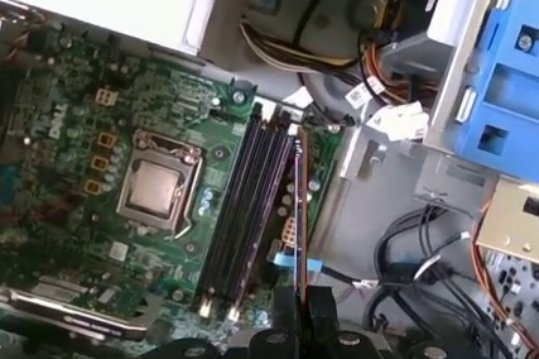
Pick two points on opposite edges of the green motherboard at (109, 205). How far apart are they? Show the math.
Actual size ≈ 18.0 cm
Edges: (81, 311), (150, 56)
Size in the image = √((150 - 81)² + (311 - 56)²) = 264 px
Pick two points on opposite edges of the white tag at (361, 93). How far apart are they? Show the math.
Actual size ≈ 2.4 cm
Edges: (350, 102), (379, 82)
Size in the image = √((379 - 350)² + (102 - 82)²) = 35 px
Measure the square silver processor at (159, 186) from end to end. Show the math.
Actual size ≈ 6.7 cm
Edges: (151, 226), (171, 139)
Size in the image = √((171 - 151)² + (226 - 139)²) = 89 px
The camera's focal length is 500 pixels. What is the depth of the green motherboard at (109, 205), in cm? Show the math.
Distance from the camera = focal length · actual size / size in the image = 500 · 18.0 / 264 = 34.1 cm
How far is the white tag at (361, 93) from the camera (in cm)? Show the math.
Distance from the camera = focal length · actual size / size in the image = 500 · 2.4 / 35 = 34.3 cm
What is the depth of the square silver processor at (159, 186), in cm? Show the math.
Distance from the camera = focal length · actual size / size in the image = 500 · 6.7 / 89 = 37.6 cm
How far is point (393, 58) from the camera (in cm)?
30.3
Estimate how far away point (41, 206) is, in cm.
37.6
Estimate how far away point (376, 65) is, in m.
0.325
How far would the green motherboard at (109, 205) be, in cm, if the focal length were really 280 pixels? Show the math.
Distance from the camera = focal length · actual size / size in the image = 280 · 18.0 / 264 = 19.1 cm
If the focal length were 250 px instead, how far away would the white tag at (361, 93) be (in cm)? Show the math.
Distance from the camera = focal length · actual size / size in the image = 250 · 2.4 / 35 = 17.1 cm
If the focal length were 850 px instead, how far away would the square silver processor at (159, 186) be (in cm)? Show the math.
Distance from the camera = focal length · actual size / size in the image = 850 · 6.7 / 89 = 64.0 cm
